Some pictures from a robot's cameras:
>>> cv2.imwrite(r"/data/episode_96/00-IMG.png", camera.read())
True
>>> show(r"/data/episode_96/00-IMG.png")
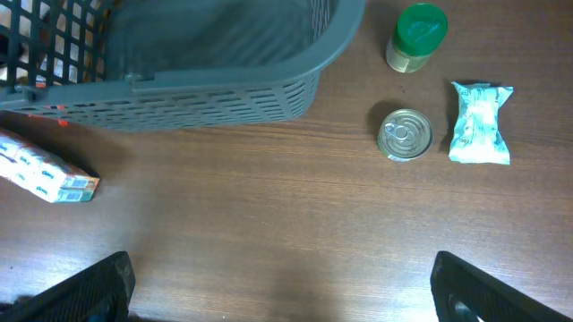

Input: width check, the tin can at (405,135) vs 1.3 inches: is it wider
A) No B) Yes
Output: B) Yes
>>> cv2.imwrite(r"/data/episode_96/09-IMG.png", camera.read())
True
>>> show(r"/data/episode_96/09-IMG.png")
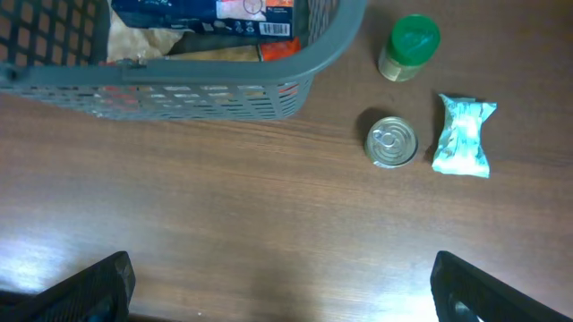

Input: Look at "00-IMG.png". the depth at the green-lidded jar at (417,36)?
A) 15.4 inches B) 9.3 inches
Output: A) 15.4 inches
